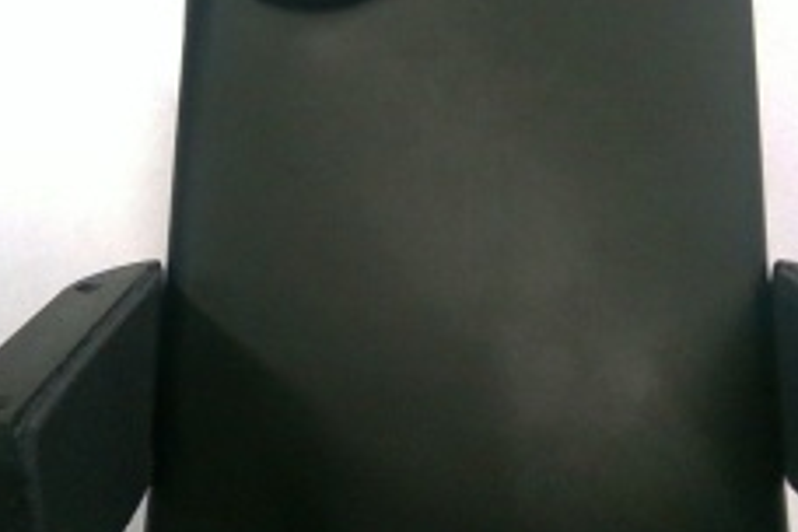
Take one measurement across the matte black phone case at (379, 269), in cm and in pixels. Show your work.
Actual size ≈ 6.6 cm
Opposite edges: (169, 269), (764, 269)
Apparent size = 764 - 169 = 595 px
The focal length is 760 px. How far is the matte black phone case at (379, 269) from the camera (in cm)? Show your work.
Distance from the camera = focal length × actual size / apparent size = 760 × 6.6 / 595 = 8.4 cm
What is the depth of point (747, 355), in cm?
8.3
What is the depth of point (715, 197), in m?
0.085
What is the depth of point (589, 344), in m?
0.080
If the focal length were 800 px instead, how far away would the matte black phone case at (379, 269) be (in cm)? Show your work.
Distance from the camera = focal length × actual size / apparent size = 800 × 6.6 / 595 = 8.9 cm
